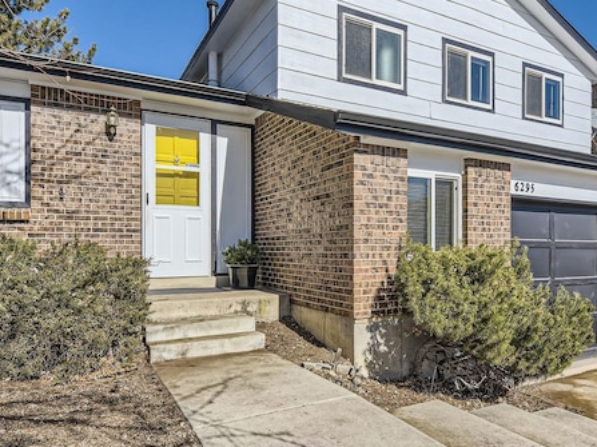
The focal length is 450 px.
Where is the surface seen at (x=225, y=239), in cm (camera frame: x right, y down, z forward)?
(-122, 28, 767)

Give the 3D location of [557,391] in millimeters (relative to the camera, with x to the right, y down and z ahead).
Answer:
(3363, 2182, 5592)

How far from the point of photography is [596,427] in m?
4.07

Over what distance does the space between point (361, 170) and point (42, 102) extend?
4.28m

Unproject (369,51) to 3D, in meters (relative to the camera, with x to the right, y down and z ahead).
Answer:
(1.27, -3.05, 8.23)

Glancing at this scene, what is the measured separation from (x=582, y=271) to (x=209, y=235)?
6211 mm

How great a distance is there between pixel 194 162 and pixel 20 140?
236 cm

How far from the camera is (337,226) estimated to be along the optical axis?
17.9ft

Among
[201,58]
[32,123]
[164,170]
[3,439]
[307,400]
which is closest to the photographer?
[3,439]

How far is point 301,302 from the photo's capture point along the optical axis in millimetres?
6204

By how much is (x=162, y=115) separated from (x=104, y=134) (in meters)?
1.05

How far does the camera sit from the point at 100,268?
182 inches

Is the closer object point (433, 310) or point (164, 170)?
point (433, 310)

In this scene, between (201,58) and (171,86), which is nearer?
(171,86)

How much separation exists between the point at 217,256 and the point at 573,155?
226 inches

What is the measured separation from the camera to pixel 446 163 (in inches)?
237

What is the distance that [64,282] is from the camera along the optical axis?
4.39m

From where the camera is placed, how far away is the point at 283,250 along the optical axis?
22.4 ft

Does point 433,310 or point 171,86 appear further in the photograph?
point 171,86

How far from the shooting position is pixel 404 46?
28.0 feet

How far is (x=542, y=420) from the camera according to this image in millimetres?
4004

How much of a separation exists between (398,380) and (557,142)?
7.95 metres

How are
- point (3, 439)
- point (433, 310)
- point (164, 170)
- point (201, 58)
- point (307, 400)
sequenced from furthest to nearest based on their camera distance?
point (201, 58) > point (164, 170) > point (433, 310) > point (307, 400) > point (3, 439)
